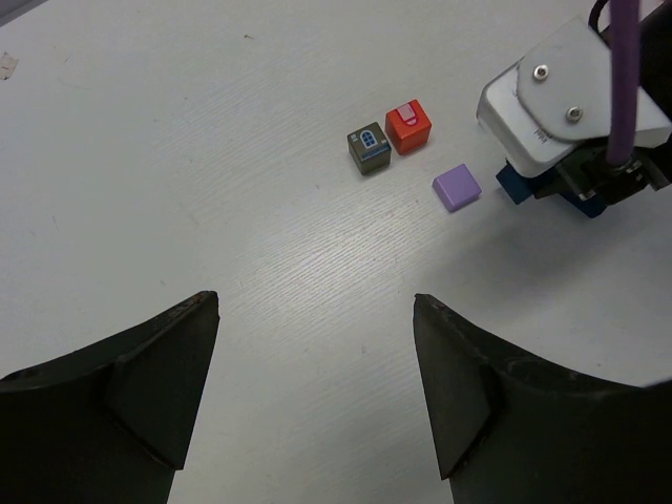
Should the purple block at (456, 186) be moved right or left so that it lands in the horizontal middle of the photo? left
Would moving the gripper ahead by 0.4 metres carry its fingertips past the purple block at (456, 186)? Yes.
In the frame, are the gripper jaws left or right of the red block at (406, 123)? left
